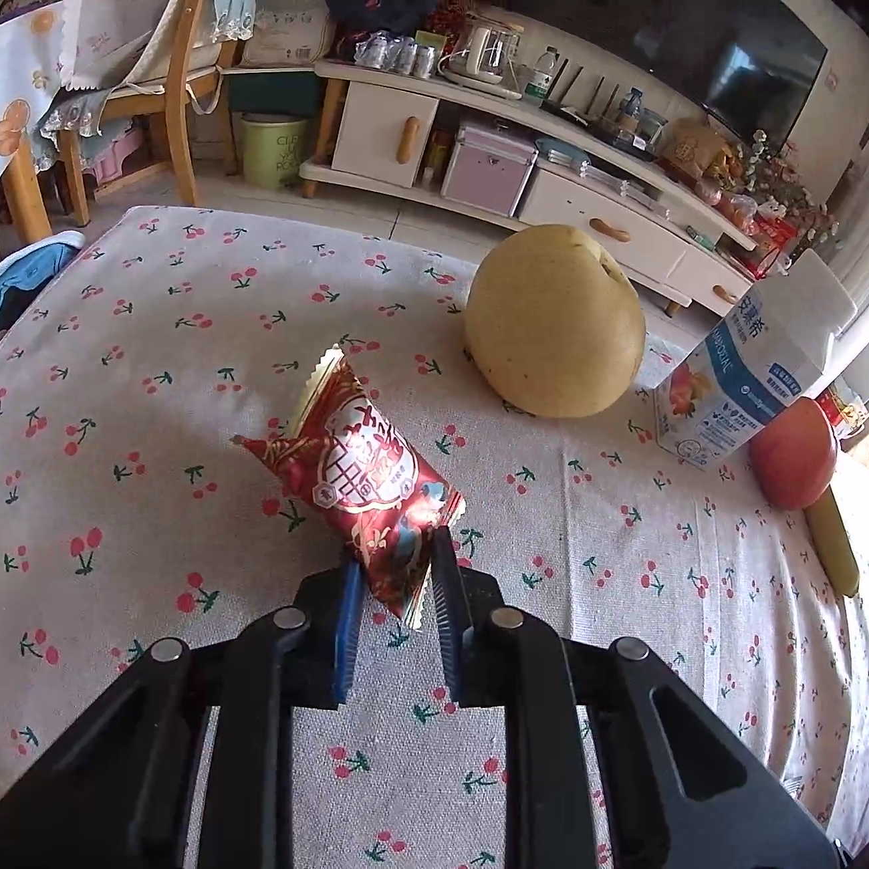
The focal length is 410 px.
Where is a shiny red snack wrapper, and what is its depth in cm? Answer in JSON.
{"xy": [343, 460], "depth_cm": 10.5}
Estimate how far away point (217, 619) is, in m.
0.11
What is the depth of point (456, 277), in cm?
22.2
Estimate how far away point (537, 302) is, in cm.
13.5
